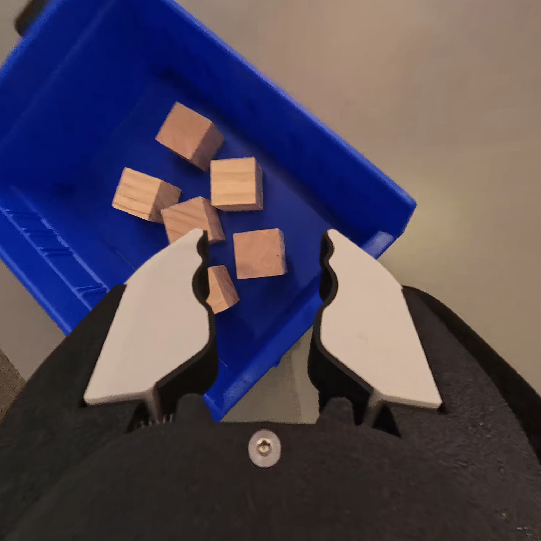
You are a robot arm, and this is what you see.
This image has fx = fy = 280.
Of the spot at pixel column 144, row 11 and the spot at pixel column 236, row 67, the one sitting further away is the spot at pixel column 144, row 11.
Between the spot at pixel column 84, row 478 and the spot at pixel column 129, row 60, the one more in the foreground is the spot at pixel column 84, row 478.
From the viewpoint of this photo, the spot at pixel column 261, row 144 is 26.1 cm away.
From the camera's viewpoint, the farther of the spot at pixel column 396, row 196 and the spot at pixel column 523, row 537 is the spot at pixel column 396, row 196.
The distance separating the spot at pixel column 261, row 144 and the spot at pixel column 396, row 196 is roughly 15.1 cm.
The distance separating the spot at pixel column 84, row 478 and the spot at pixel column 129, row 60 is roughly 31.9 cm.
